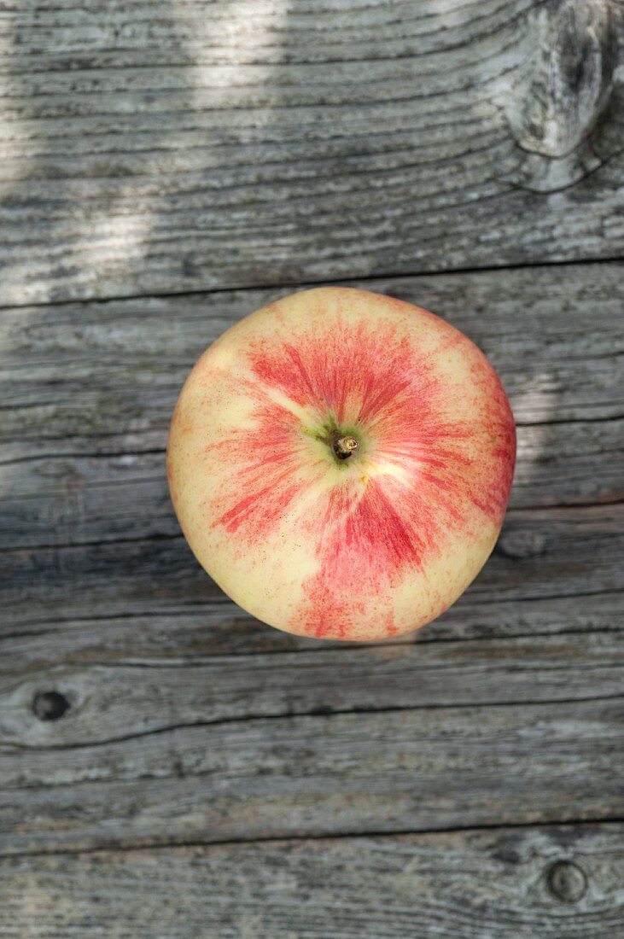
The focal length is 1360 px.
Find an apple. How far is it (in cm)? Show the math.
Location: (341, 462)
Endpoints: (319, 288), (364, 639)
Apparent size = √((364 − 319)² + (639 − 288)²) = 354 px
True size ≈ 7.7 cm
Distance from the camera = focal length × true size / apparent size = 1360 × 7.7 / 354 = 29.6 cm
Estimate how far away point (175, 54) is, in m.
0.35
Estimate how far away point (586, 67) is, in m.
0.35
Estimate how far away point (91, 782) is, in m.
0.36
